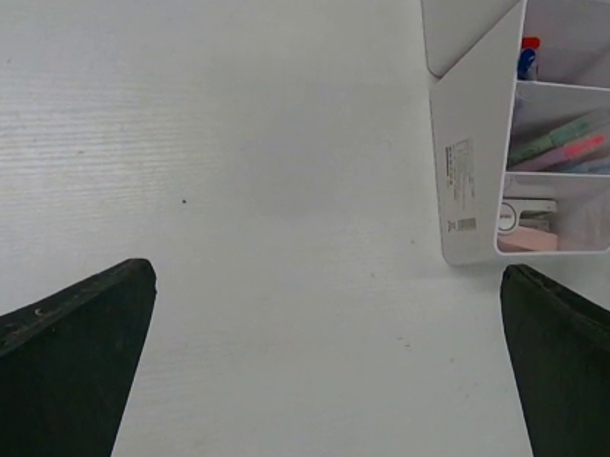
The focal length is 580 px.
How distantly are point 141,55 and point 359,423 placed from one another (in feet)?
0.94

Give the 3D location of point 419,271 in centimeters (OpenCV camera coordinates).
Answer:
(8.3, 3.0, 41.1)

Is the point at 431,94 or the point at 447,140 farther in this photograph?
the point at 431,94

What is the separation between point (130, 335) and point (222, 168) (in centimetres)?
25.9

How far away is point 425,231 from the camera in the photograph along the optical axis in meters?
0.42

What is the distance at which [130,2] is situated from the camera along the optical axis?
394 mm

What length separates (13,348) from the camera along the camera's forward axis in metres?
0.09

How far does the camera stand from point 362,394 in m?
0.39

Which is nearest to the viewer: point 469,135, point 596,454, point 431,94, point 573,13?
point 596,454

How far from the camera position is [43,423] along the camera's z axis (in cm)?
10.2

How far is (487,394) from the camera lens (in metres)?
0.41

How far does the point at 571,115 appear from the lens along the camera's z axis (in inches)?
14.61

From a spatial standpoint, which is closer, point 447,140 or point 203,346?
point 203,346

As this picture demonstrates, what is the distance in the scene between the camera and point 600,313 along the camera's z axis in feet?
0.34

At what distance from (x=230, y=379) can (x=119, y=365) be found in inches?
9.61

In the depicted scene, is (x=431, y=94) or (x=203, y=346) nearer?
(x=203, y=346)

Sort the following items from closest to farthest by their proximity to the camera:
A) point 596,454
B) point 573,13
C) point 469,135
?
point 596,454 → point 573,13 → point 469,135

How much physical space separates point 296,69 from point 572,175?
0.669ft

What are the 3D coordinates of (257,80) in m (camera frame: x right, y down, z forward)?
(-0.033, -0.105, 0.407)

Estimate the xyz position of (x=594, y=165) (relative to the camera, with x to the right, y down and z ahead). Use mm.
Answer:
(192, -42, 366)

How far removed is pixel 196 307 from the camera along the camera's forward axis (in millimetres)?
371

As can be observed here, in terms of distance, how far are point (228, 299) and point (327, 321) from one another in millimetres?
67

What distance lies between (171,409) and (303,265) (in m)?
0.12
